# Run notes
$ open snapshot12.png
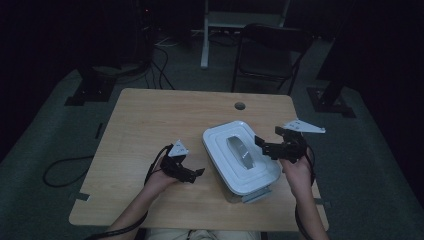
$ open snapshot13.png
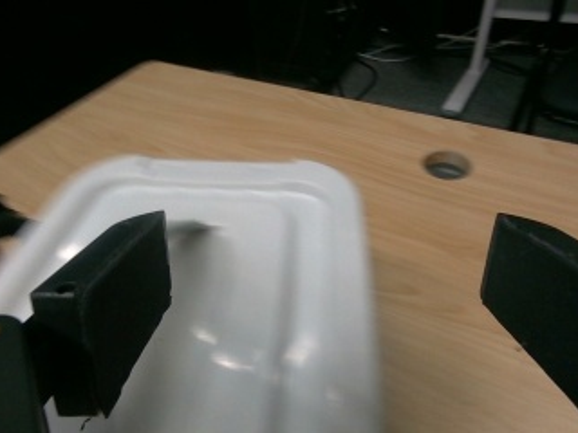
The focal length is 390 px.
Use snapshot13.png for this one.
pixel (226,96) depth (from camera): 58 cm
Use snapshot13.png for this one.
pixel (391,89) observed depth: 177 cm
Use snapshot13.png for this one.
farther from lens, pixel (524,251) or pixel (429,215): Pixel (429,215)
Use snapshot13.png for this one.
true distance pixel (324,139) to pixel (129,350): 42 cm
